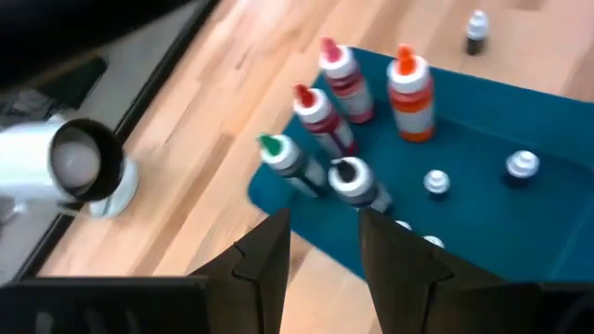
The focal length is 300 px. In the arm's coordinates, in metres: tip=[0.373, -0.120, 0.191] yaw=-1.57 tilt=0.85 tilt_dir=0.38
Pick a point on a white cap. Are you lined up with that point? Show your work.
White cap: pixel (351, 181)
Spot straight below the gripper: (396, 271)
Gap right in the image ≈ -0.013 m
Gap up in the image ≈ 0.055 m
Image right, in the arm's axes = (cos(yaw), sin(yaw)) = (cos(-1.57), sin(-1.57)) = (0.001, -1.000)
Image up, in the arm's axes = (-sin(yaw), cos(yaw)) = (1.000, 0.001)
Move = gap right * image right + gap up * image up = -0.013 * (0.001, -1.000) + 0.055 * (1.000, 0.001) = (0.055, 0.013) m
New position = tip + move = (0.373, -0.120) + (0.055, 0.013) = (0.428, -0.107) m
Length of the move = sqrt(0.055^2 + 0.013^2) = 0.057 m
Lined up (within 0.02 m)? 0.057 >= 0.02, so no
